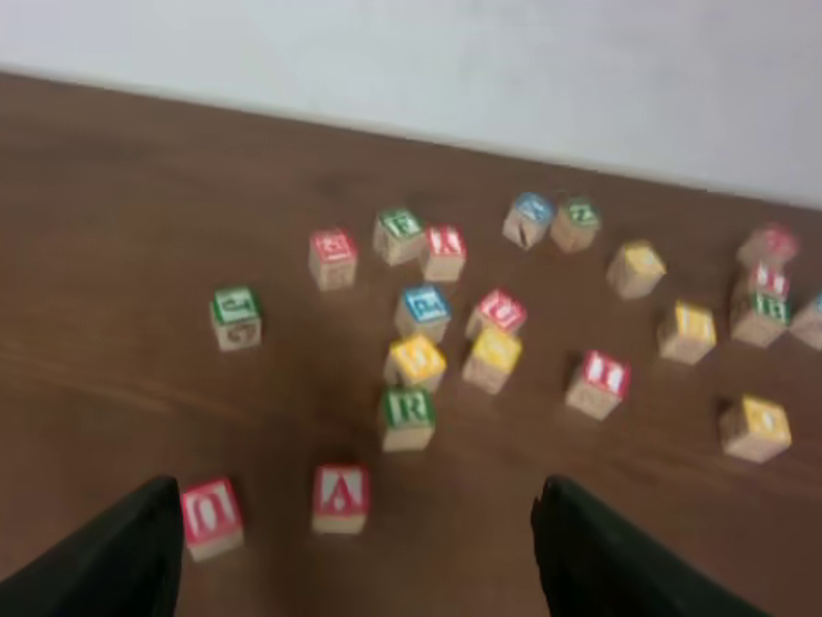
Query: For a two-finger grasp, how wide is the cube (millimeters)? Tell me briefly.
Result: Around 32 millimeters across.
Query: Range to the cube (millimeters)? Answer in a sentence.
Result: It's 318 millimeters away.
